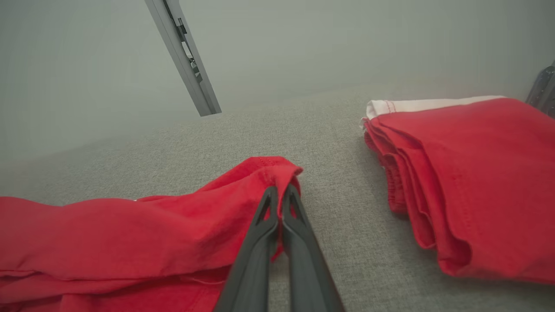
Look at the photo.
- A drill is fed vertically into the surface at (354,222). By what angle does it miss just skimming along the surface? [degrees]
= 90
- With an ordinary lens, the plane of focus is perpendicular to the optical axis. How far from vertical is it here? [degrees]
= 35
